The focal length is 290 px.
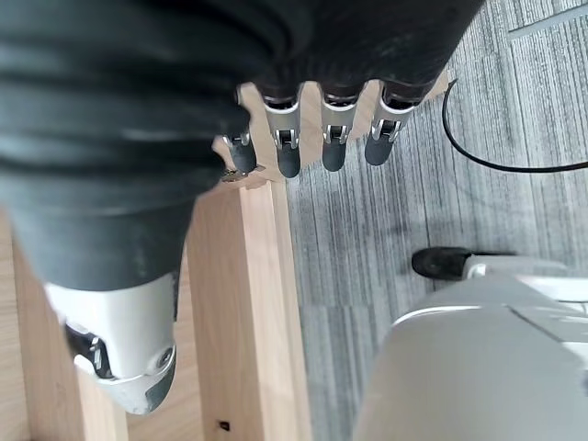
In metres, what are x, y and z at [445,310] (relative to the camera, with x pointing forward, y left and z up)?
(0.181, -0.104, -0.048)

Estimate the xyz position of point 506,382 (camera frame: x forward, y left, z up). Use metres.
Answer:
(0.116, -0.092, -0.060)

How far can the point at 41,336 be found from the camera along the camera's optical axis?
58.0 cm

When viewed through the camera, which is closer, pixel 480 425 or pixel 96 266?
pixel 96 266

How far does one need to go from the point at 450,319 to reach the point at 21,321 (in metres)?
0.730

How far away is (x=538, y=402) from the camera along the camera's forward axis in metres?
0.105

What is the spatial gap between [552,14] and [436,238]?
0.439 metres

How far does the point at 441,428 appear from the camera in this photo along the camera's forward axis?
10.4 centimetres

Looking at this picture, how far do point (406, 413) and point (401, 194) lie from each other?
0.580 metres

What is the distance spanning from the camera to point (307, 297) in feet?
2.484

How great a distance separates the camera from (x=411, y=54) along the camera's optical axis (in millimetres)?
68

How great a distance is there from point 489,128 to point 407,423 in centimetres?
61.6

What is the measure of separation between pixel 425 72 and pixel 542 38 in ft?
2.205

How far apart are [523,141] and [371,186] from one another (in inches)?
10.87

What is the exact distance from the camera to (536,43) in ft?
1.649

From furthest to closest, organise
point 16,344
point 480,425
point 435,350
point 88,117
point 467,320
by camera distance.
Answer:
point 16,344 > point 467,320 > point 435,350 > point 480,425 > point 88,117

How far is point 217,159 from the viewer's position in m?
0.061

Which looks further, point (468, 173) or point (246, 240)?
point (246, 240)

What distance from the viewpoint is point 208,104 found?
52 mm

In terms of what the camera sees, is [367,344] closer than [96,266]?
No

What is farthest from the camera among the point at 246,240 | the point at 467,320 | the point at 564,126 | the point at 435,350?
the point at 246,240

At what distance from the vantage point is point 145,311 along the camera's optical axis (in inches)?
2.46

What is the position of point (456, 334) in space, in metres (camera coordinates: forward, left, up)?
(0.150, -0.092, -0.052)
